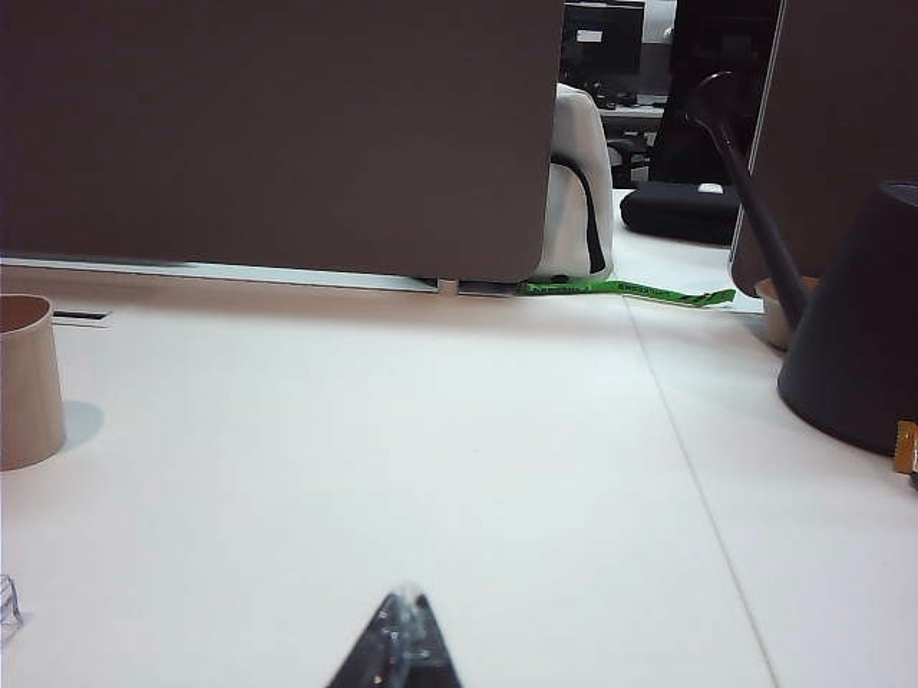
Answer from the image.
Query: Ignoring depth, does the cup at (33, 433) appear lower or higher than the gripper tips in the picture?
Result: Higher.
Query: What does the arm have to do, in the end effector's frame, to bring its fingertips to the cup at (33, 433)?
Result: Left: 265 millimetres, then down: 179 millimetres, then forward: 249 millimetres.
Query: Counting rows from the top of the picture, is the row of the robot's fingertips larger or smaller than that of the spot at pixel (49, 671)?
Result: Smaller.
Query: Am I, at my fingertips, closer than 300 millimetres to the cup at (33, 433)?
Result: Nope.
